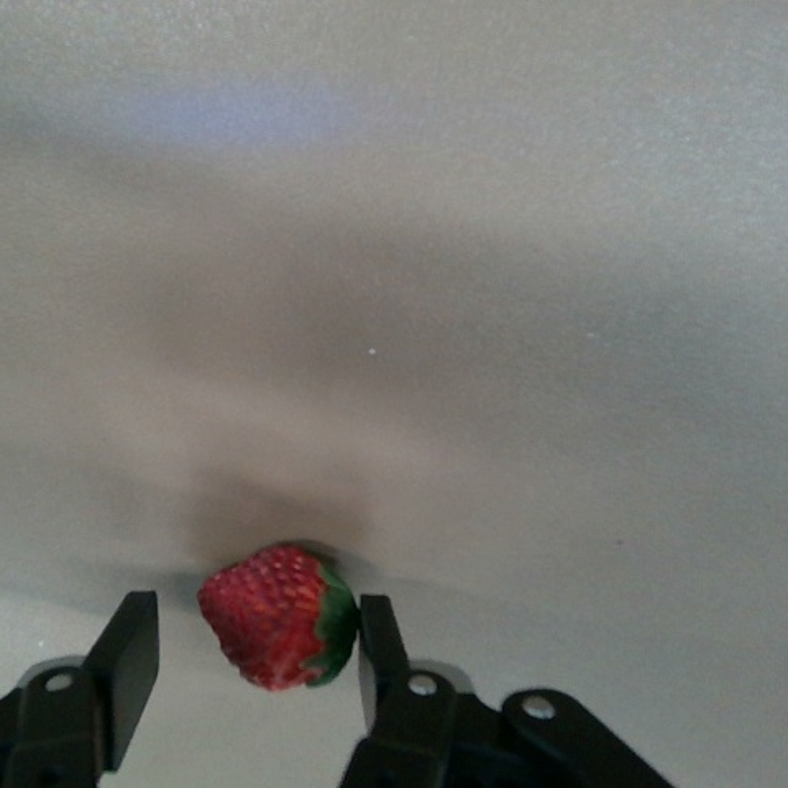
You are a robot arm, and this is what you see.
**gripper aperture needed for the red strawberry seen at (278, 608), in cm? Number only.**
3.2

